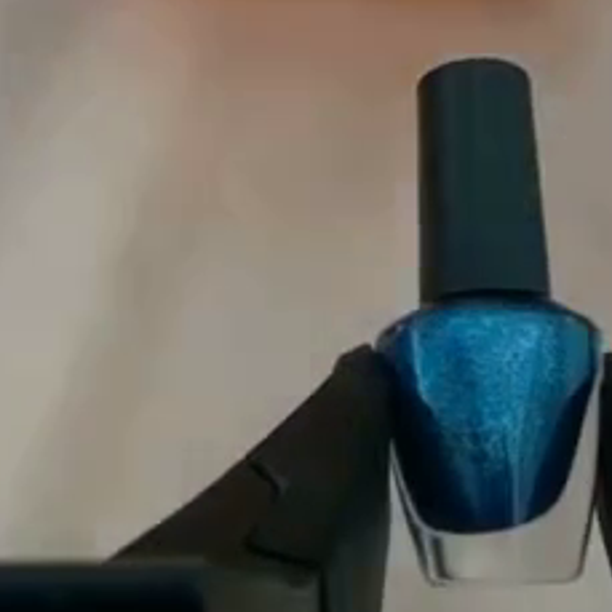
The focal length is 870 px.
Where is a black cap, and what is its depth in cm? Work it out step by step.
Position in the image: (482, 196)
Edges: (420, 181), (538, 176)
Apparent size = sqrt((538 - 420)**2 + (181 - 176)**2) = 118 px
Actual size ~ 1.4 cm
Distance from the camera = focal length * actual size / apparent size = 870 * 1.4 / 118 = 10.3 cm
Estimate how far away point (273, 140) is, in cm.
22.5
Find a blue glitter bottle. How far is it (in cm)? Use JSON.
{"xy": [493, 354], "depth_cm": 9.2}
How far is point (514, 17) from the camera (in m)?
0.252
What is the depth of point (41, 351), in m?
0.192
